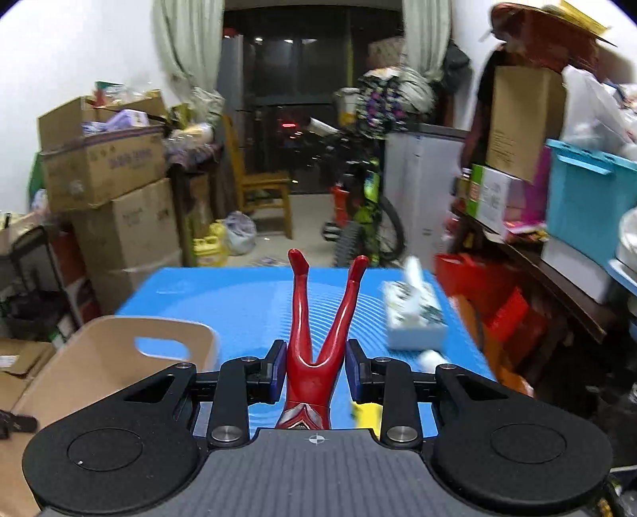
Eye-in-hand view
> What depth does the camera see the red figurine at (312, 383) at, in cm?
Approx. 11.4 centimeters
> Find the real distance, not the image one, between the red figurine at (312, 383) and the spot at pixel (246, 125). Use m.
Approx. 2.712 meters
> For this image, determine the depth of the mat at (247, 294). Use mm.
Approx. 599 millimeters
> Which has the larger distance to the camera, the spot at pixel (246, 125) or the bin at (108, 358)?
The spot at pixel (246, 125)
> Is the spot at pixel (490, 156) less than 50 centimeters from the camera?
No
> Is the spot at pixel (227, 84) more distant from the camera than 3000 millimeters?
No
